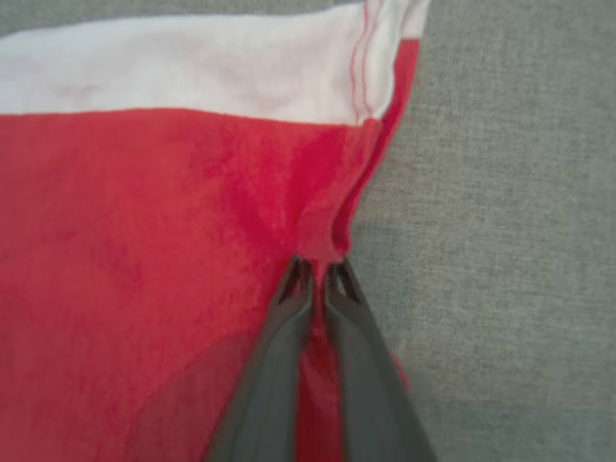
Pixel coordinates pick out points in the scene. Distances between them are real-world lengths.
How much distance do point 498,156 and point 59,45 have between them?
14.6 cm

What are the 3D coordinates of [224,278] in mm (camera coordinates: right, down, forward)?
(-25, 14, 97)

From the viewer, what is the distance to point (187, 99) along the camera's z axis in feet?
0.326

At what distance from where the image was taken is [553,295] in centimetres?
9.8

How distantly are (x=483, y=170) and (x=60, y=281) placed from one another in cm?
13.9

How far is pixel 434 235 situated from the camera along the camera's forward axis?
0.100 m

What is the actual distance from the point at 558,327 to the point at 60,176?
0.544 feet

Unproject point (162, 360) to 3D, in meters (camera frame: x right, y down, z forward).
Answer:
(-0.044, 0.039, 0.095)

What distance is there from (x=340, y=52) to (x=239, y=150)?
0.140 ft

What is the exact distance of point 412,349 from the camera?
0.100 meters

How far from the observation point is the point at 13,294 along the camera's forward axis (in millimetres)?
98

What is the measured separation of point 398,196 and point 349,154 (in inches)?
0.80

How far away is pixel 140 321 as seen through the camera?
9.8cm

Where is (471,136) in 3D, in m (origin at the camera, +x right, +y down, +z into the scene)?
(0.052, -0.030, 0.100)

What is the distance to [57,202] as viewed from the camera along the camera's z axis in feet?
0.329

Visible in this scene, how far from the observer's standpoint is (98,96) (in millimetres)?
100

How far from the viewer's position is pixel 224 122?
0.324 ft

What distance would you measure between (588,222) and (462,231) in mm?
40
